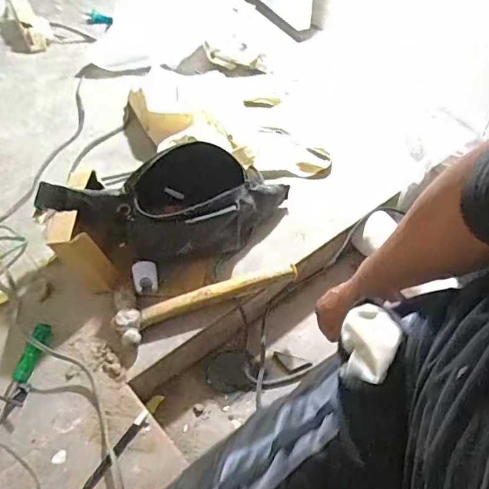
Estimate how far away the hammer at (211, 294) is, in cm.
80.2
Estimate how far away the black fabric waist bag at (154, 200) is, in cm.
82.1
